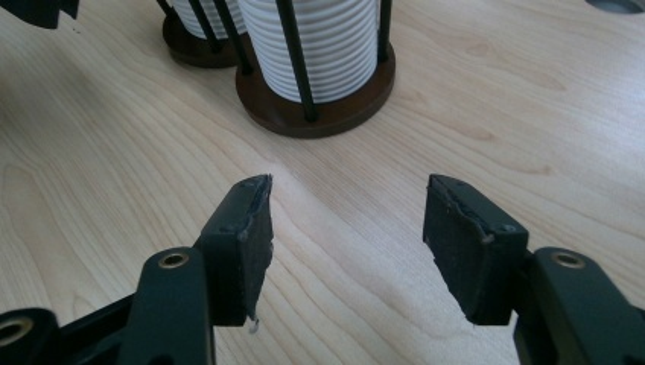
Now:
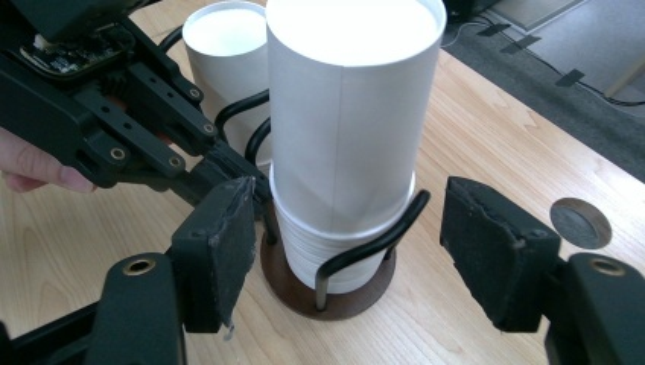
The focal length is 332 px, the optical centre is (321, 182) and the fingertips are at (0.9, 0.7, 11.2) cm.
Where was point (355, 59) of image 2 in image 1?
out of view
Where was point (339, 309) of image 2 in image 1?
[335, 121]
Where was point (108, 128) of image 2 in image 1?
out of view
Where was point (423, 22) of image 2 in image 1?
out of view
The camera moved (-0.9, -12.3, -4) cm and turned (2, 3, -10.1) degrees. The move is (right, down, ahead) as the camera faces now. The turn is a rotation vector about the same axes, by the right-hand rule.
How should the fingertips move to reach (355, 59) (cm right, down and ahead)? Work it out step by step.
Match in image 1: out of view, so can't triangulate
Depth by eye ~ 9.6 cm
Right of the camera = (x - centre x) * depth / focal length = (355 - 321) * 9.6 / 332 = 1.0 cm
Down from the camera = (y - centre y) * depth / focal length = (59 - 182) * 9.6 / 332 = -3.6 cm
Offset = (right, down, depth) - fingertips = (1.0, -3.6, 9.6) - (0.9, 0.7, 11.2) = (0.1, -4.3, -1.6) cm
Between the fingers? no
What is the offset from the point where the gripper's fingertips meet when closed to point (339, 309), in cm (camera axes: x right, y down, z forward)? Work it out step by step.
Match in image 1: (335, 121)
Lens distortion: small
Corrected for the turn = (335, 121) rotated by (-2, -3, 10.1) degrees = (327, 135)
Parallax in y = 135 - 309 = -174 px
Pixels from centre = 135 - 182 = -47 px
Depth = (focal length * move down - pixels from centre * move ahead) / parallax = (332 * (-12.3) - (-47) * (-4)) / (-174) = (-4083.6 - 188) / (-174) = -4271.6 / (-174) = 24.5 cm
Right of the camera = (x - centre x) * depth / focal length = (339 - 321) * 24.5 / 332 = 1.3 cm
Down from the camera = (y - centre y) * depth / focal length = (309 - 182) * 24.5 / 332 = 9.4 cm
Offset = (right, down, depth) - fingertips = (1.3, 9.4, 24.5) - (0.9, 0.7, 11.2) = (0.4, 8.7, 13.3) cm
Between the fingers? no
